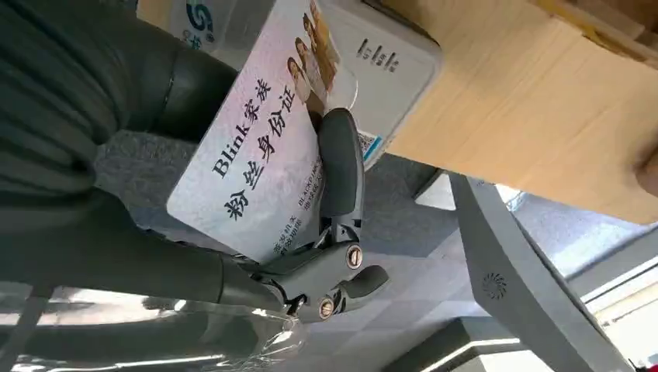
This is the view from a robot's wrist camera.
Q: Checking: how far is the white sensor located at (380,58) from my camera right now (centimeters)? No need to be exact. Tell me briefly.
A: The distance from the camera to the white sensor located at (380,58) is 16 centimeters.
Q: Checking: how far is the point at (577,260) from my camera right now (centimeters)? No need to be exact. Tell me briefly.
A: The distance from the camera to the point at (577,260) is 256 centimeters.
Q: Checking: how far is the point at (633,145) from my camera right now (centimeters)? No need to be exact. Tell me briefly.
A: The distance from the camera to the point at (633,145) is 31 centimeters.
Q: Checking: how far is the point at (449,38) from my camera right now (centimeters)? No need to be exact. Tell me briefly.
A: The distance from the camera to the point at (449,38) is 19 centimeters.
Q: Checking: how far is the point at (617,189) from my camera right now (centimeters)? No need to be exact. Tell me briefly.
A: The distance from the camera to the point at (617,189) is 36 centimeters.
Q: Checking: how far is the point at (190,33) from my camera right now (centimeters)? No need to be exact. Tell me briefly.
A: The distance from the camera to the point at (190,33) is 13 centimeters.
